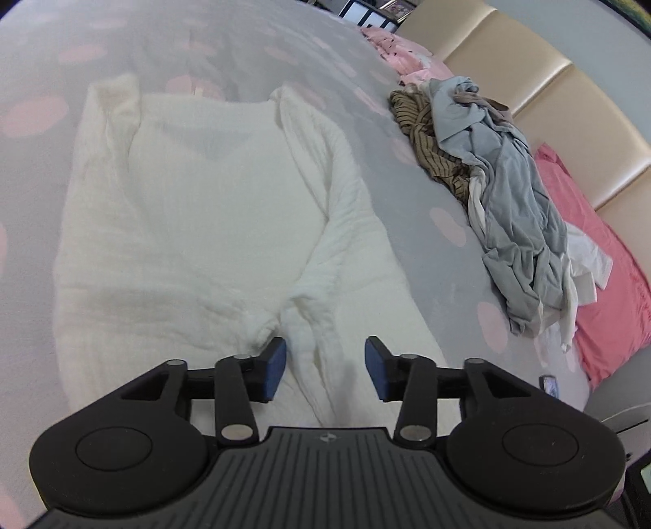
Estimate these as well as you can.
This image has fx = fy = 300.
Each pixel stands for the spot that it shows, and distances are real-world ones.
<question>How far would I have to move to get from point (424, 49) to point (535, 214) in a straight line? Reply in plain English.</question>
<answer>109.7 cm</answer>
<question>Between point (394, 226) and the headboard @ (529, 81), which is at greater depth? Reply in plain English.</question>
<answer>The headboard @ (529, 81) is more distant.</answer>
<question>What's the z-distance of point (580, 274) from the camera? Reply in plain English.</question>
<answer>Looks like 35.7 cm.</answer>
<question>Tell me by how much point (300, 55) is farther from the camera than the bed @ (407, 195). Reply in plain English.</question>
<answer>Just about 10.5 cm.</answer>
